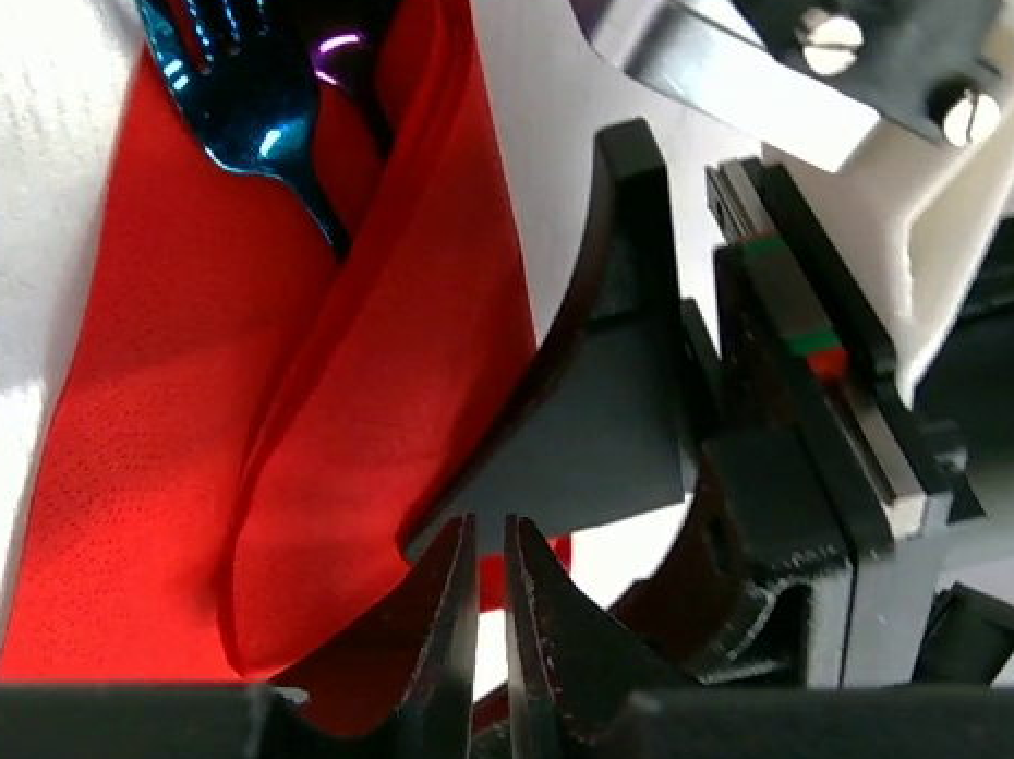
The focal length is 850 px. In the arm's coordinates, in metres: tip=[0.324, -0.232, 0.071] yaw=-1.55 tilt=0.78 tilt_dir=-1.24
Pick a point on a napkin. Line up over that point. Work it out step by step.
Napkin: pixel (267, 408)
Spot straight below the gripper: (281, 398)
Gap right in the image ≈ -0.002 m
Gap up in the image ≈ -0.002 m
Image right, in the arm's axes = (cos(yaw), sin(yaw)) = (cos(-1.55), sin(-1.55)) = (0.021, -1.000)
Image up, in the arm's axes = (-sin(yaw), cos(yaw)) = (1.000, 0.021)
Move = gap right × image right + gap up × image up = -0.002 × (0.021, -1.000) + (-0.002) × (1.000, 0.021) = (-0.002, 0.002) m
Target = tip + move = (0.324, -0.232) + (-0.002, 0.002) = (0.322, -0.230) m
Distance to move = √((-0.002)² + 0.002²) = 0.003 m
Lined up to begin with (within 0.02 m)? 0.003 < 0.02, so yes
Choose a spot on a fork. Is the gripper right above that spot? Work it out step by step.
Fork: pixel (247, 99)
Spot straight below the gripper: (281, 398)
Gap right in the image ≈ 0.001 m
Gap up in the image ≈ 0.064 m
Image right, in the arm's axes = (cos(yaw), sin(yaw)) = (cos(-1.55), sin(-1.55)) = (0.021, -1.000)
Image up, in the arm's axes = (-sin(yaw), cos(yaw)) = (1.000, 0.021)
Move = gap right × image right + gap up × image up = 0.001 × (0.021, -1.000) + 0.064 × (1.000, 0.021) = (0.064, 0.000) m
Target = tip + move = (0.324, -0.232) + (0.064, 0.000) = (0.388, -0.232) m
Distance to move = √(0.064² + 0.000²) = 0.064 m
Lined up (within 0.02 m)? 0.064 ≥ 0.02, so no
